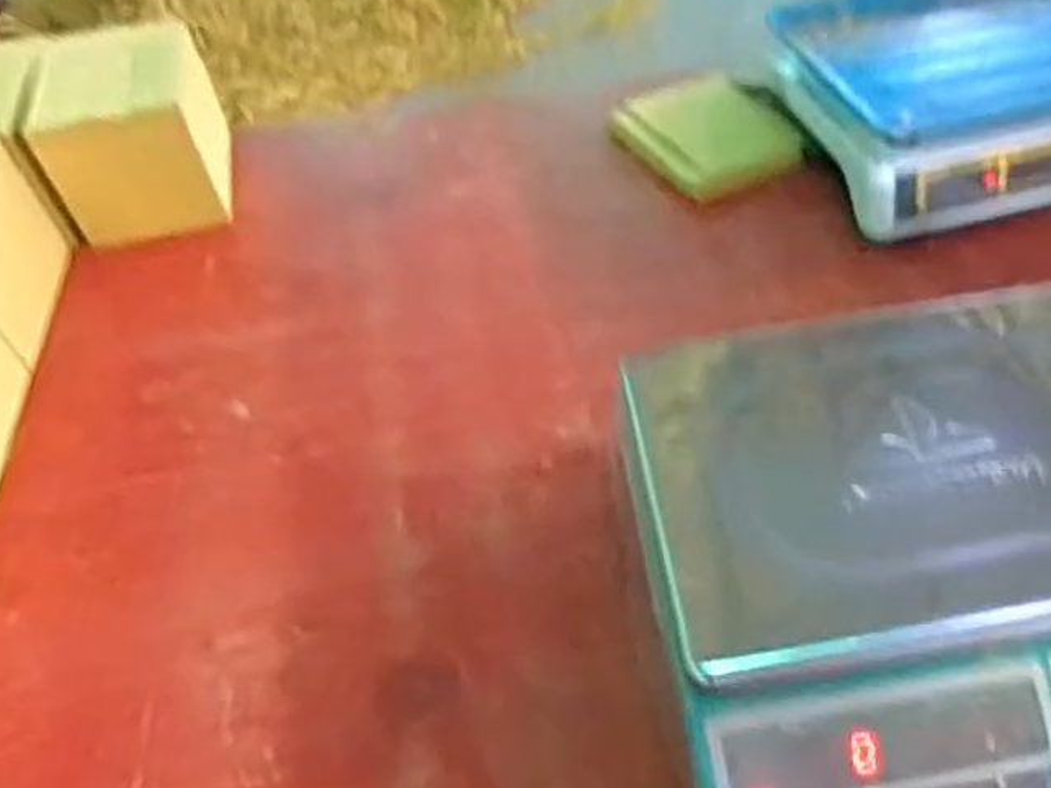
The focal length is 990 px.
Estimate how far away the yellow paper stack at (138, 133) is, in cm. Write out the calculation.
Edge pixels: (126, 25), (126, 244)
Actual span ≈ 19.4 cm
Span in the image = 244 - 25 = 219 px
Depth = focal length × actual span / span in the image = 990 × 19.4 / 219 = 87.7 cm
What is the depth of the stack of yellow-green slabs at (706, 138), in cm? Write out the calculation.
Edge pixels: (609, 119), (804, 156)
Actual span ≈ 18.8 cm
Span in the image = √((804 - 609)² + (156 - 119)²) = 198 px
Depth = focal length × actual span / span in the image = 990 × 18.8 / 198 = 94.0 cm
